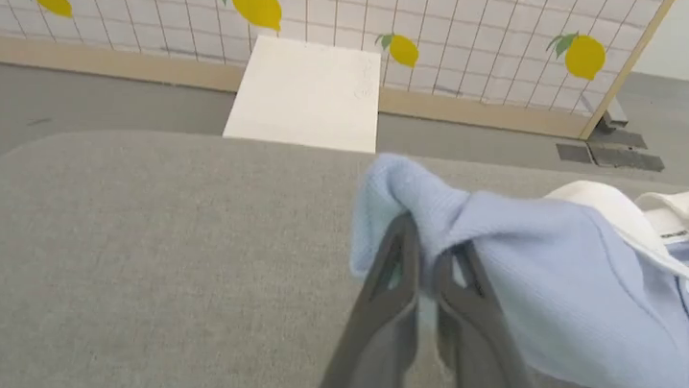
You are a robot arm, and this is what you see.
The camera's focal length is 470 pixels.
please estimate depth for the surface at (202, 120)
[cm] 90.3 cm
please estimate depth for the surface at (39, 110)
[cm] 89.6 cm
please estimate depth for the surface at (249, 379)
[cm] 27.3 cm
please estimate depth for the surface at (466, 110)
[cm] 92.9 cm
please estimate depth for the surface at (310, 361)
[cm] 27.9 cm
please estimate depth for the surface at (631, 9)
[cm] 72.6 cm
